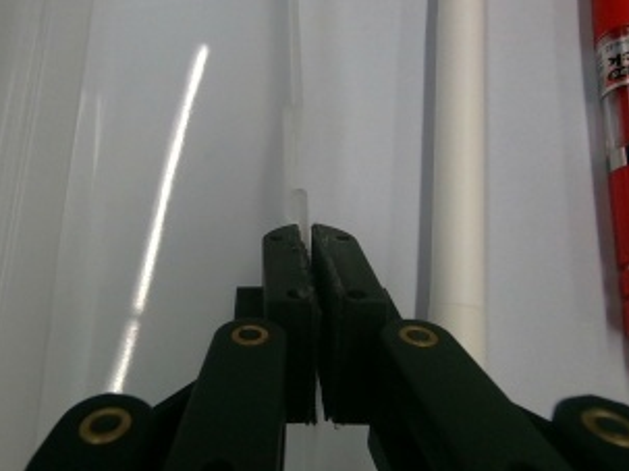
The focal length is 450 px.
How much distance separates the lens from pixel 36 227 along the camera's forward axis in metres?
0.122

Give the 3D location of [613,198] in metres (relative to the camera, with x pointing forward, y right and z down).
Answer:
(0.126, 0.078, -0.010)

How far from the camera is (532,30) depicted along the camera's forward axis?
0.480 feet

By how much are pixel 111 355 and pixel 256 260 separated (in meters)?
0.046

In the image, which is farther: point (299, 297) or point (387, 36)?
point (387, 36)

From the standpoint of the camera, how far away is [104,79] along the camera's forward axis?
0.136m

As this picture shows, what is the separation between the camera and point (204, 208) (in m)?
0.125

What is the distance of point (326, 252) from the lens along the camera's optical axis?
8.8cm

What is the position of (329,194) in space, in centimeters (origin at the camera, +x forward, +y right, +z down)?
(12.8, 0.4, -1.2)

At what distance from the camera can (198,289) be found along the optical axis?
0.119 m

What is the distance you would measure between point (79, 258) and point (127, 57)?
2.64 inches

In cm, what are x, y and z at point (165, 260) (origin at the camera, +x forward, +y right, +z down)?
(12.1, -4.1, 0.7)

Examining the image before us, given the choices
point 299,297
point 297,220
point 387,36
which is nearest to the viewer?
point 299,297

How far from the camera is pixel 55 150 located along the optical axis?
0.129 m

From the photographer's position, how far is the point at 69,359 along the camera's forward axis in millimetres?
112

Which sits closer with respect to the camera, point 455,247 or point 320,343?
point 320,343

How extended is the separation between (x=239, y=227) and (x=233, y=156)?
0.022 m

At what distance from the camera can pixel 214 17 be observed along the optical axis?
14.4cm

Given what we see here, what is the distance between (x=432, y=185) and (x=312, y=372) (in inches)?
2.87

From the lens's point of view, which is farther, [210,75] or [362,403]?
[210,75]

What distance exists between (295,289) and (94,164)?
0.086 meters

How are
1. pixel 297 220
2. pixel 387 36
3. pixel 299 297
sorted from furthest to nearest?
pixel 387 36, pixel 297 220, pixel 299 297

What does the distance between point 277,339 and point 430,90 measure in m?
0.101
